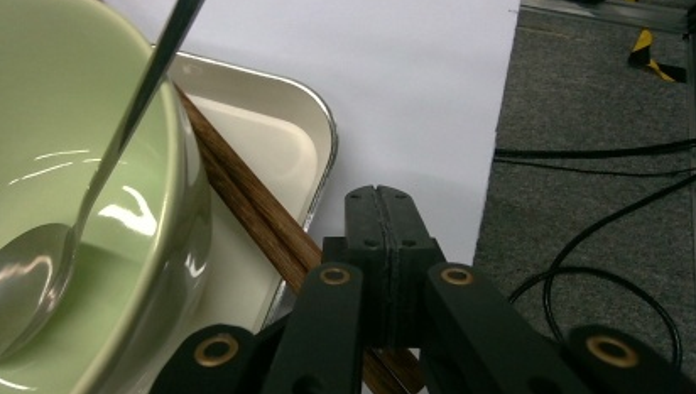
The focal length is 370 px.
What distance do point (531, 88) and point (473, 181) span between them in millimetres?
907

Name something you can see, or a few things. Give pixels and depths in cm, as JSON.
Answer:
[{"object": "chopsticks", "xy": [247, 202], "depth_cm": 11.8}, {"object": "bowl", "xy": [63, 119], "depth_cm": 11.4}, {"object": "dish", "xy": [266, 136], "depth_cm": 14.7}]

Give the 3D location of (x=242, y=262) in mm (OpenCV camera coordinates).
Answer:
(-37, 23, 127)

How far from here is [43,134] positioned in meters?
0.12

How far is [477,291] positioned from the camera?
0.219ft

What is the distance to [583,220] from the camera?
77.9 centimetres

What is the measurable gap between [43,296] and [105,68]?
2.59 inches

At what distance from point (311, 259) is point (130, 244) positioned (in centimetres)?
6.9

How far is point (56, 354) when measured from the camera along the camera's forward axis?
0.352 feet

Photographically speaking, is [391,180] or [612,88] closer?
[391,180]

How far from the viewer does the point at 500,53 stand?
6.34 inches

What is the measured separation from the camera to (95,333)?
0.11 metres

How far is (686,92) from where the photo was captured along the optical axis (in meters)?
0.89

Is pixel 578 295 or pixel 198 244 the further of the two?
pixel 578 295

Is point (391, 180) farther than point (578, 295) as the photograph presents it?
No

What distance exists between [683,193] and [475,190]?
0.94 m

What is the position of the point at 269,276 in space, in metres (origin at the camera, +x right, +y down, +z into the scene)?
(-0.027, 0.027, 0.125)

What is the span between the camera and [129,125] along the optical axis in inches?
3.18
